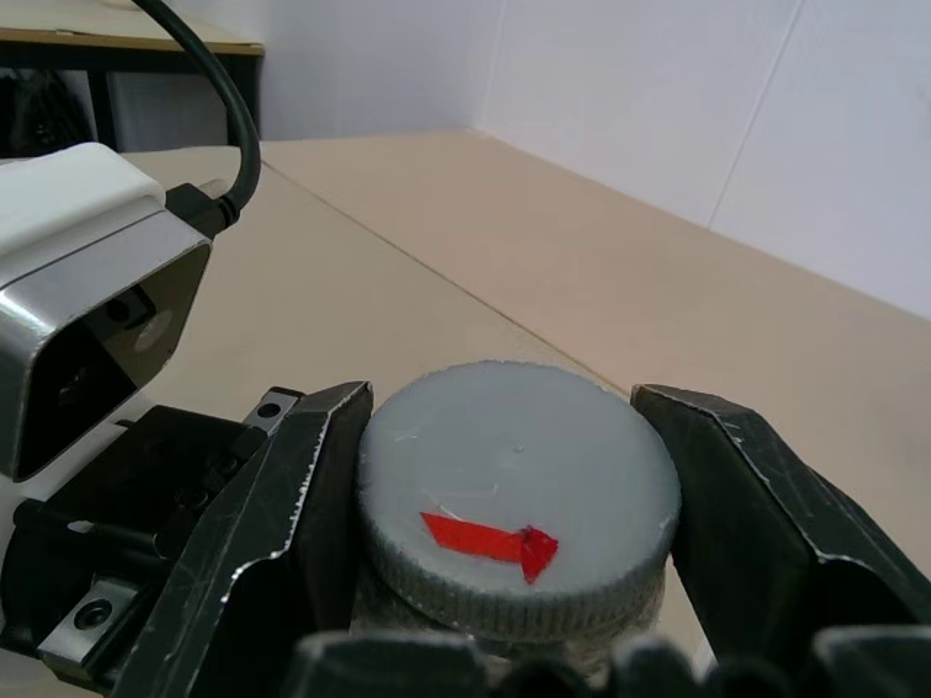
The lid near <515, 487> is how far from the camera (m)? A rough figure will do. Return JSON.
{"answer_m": 0.08}
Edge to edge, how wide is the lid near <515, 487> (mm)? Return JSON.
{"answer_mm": 43}
